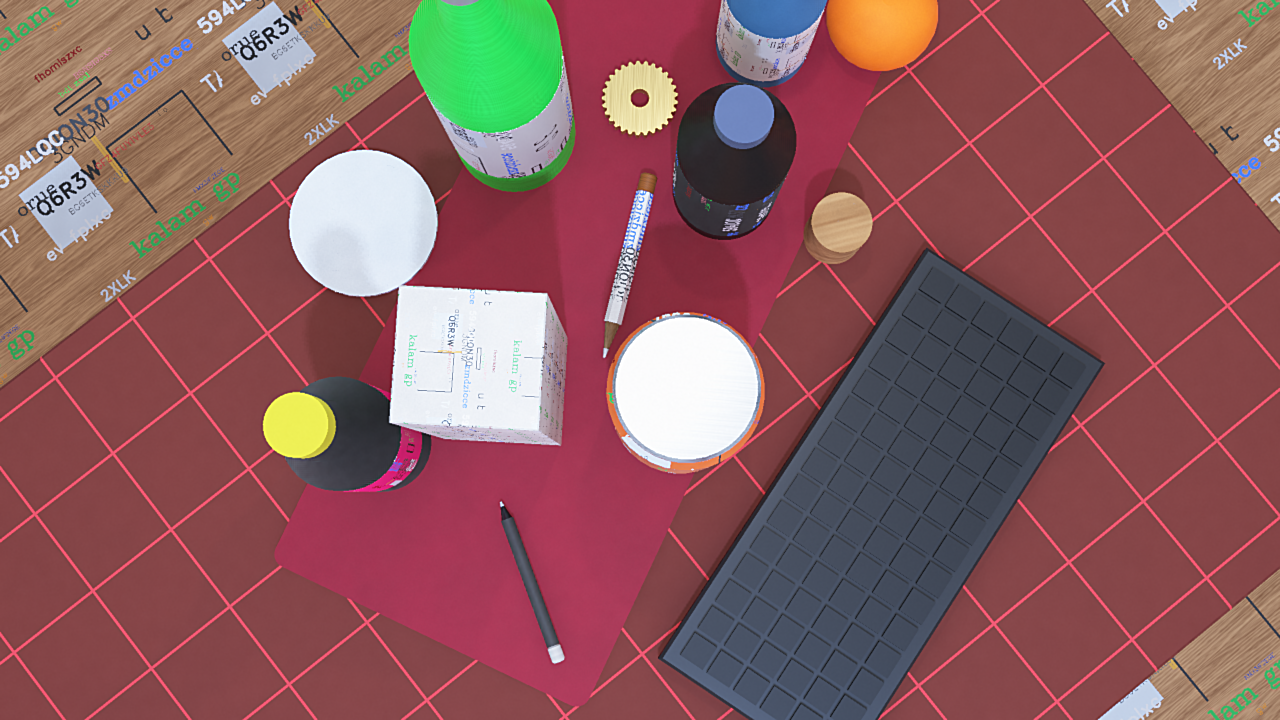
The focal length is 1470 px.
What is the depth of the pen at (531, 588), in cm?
88.7
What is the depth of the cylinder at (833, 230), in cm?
90.6
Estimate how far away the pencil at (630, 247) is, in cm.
91.5
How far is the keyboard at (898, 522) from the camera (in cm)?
88.2
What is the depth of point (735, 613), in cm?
88.4
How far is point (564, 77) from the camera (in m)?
0.794
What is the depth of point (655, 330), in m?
0.771
